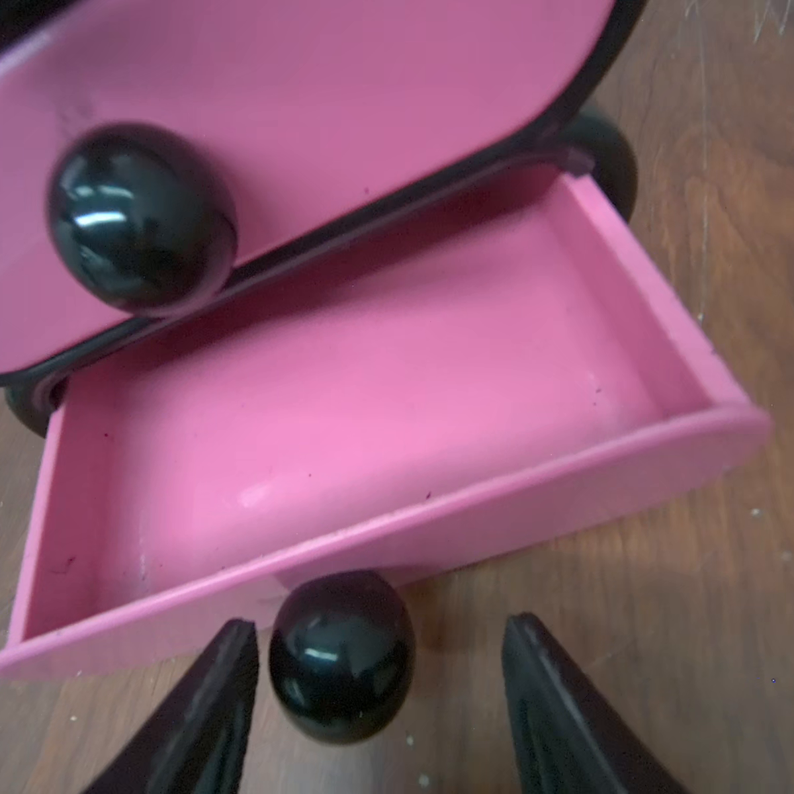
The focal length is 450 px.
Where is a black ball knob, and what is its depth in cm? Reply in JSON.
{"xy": [341, 649], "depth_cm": 8.2}
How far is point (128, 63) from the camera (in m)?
0.07
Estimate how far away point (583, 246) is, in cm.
11.6
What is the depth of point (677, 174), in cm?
14.6
